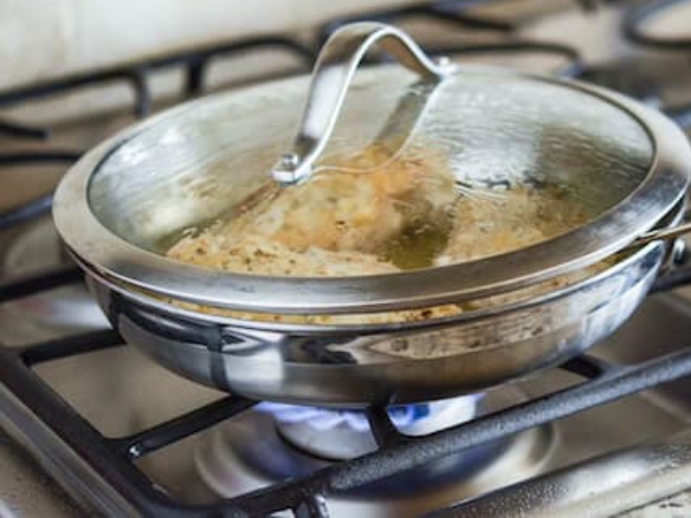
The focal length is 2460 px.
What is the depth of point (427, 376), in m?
0.95
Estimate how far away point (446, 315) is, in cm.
93.4
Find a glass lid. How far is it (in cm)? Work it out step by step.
Position in the image: (380, 183)
Edge pixels: (55, 207), (690, 158)
Span in the image = √((690 − 55)² + (207 − 158)²) = 637 px
Actual span ≈ 26.1 cm
Depth = focal length × actual span ÷ span in the image = 2460 × 26.1 ÷ 637 = 100.8 cm
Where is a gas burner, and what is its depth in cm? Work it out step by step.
Position in the image: (399, 494)
Edge pixels: (196, 452), (548, 452)
Span in the image = 548 − 196 = 352 px
Actual span ≈ 14.9 cm
Depth = focal length × actual span ÷ span in the image = 2460 × 14.9 ÷ 352 = 104.1 cm
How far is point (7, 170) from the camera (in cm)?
134.0
